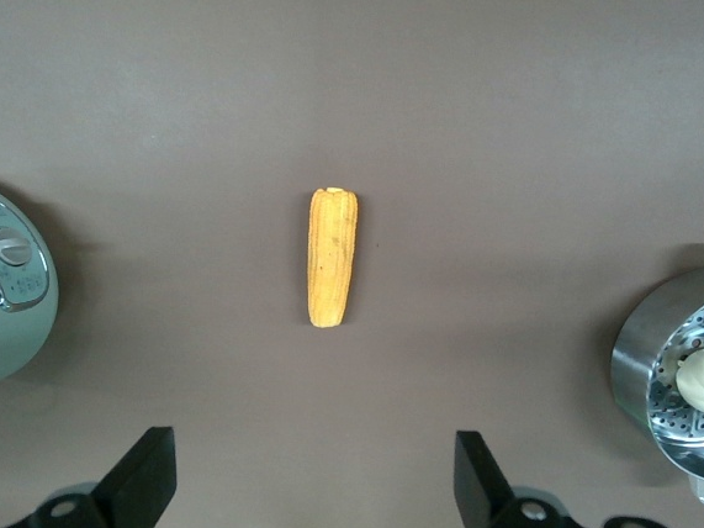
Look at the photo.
[request] What's the z-distance of the surface at <465, 82> from the camera? Measure in m. Just the number.
[reply] 0.515
[request] I'd like the distance from the camera to the surface at <591, 306>. Measure in m. Just the number.
[reply] 0.563
[request] Find the real distance, not the image one, between the surface at <465, 82> and the surface at <591, 306>. Measure in m. Just the number.
[reply] 0.299
[request] What's the front-to-back distance from the surface at <42, 264> to the surface at <253, 486>, relative to the camera? Measure in m. Just the number.
[reply] 0.100
[request] The surface at <607, 140> is how far from the camera? Measure in m. Just the number.
[reply] 0.526
